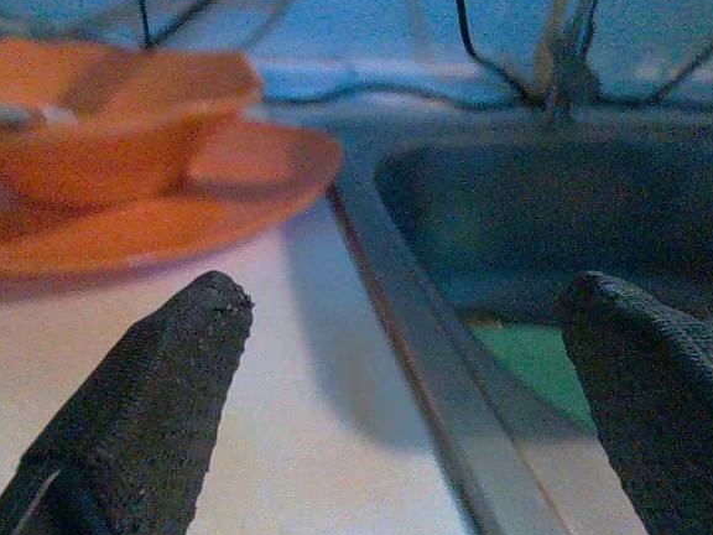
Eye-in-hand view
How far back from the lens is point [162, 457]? 6.7 cm.
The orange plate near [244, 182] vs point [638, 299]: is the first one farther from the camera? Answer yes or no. Yes.
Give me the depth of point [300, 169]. 30.7 cm.
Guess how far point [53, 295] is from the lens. 20.0 cm.
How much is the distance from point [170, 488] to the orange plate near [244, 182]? 24.4 cm.
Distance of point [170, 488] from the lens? 6.9 cm.
